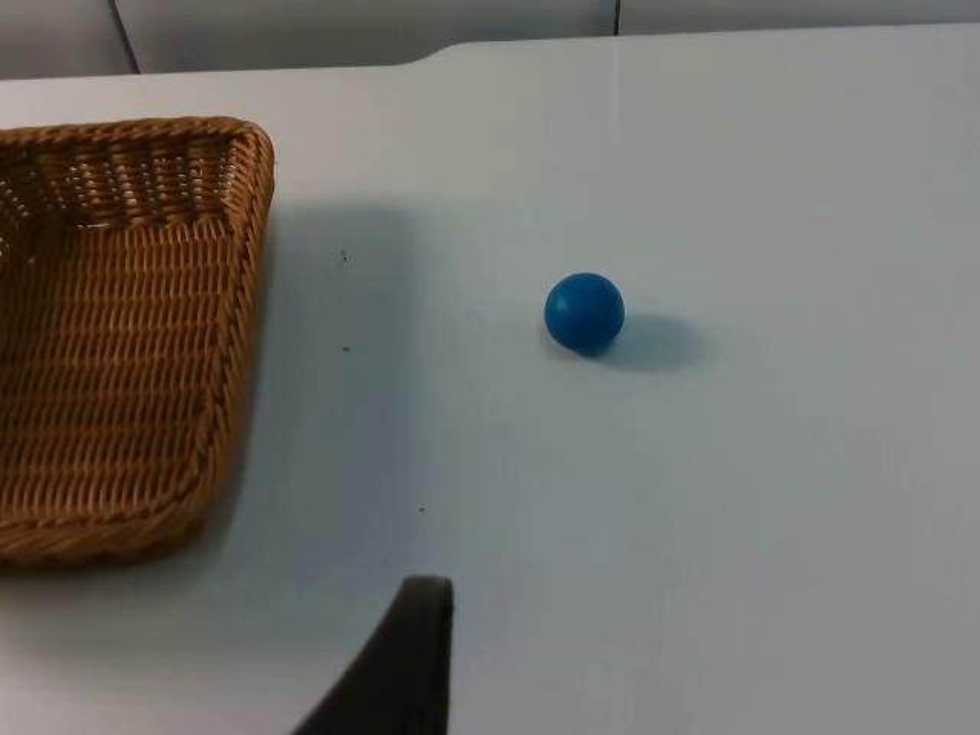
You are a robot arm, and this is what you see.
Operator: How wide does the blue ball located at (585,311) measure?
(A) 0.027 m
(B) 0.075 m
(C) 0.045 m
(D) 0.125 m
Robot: (C)
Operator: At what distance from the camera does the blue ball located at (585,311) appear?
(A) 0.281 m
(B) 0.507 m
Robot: (B)
